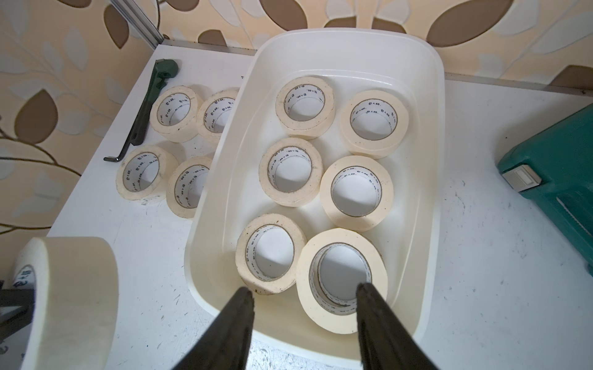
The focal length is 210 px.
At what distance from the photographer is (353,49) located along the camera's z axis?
1.294 ft

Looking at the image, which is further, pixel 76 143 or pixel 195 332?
pixel 76 143

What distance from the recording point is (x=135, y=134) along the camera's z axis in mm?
492

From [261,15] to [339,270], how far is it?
504 millimetres

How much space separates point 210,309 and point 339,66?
454mm

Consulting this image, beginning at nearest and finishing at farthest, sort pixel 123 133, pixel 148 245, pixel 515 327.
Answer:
pixel 515 327
pixel 148 245
pixel 123 133

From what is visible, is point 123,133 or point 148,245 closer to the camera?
point 148,245

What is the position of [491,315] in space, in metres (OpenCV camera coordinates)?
(0.271, 0.177, 0.293)

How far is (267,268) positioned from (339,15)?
45.4 centimetres

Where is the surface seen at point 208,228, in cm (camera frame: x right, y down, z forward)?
(-14.5, 7.0, 33.2)

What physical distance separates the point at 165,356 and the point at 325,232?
0.333 m

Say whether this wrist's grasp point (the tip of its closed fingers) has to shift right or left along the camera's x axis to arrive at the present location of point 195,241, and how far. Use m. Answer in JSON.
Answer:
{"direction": "left", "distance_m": 0.156}

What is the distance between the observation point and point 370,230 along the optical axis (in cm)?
34.9

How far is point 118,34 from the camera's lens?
1.790ft

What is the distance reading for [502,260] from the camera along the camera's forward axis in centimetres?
31.0

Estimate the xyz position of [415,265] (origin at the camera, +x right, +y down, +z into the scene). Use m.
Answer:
(0.156, 0.105, 0.277)

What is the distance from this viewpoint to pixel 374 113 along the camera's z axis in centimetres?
40.9

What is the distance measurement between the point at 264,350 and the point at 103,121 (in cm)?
66.4

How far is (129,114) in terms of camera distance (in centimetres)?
53.0

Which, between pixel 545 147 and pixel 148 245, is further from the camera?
pixel 148 245

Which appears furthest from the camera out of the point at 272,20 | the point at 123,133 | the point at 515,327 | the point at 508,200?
the point at 123,133

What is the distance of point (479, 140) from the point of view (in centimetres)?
36.8

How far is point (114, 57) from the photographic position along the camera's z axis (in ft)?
1.804

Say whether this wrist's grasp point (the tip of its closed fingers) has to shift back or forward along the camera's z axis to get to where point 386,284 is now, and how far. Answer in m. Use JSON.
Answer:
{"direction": "forward", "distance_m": 0.165}

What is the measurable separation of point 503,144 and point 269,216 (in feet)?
1.378

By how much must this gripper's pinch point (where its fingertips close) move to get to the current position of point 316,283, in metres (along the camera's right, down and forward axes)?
(0.023, 0.085, 0.202)

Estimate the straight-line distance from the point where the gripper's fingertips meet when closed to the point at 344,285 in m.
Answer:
0.268
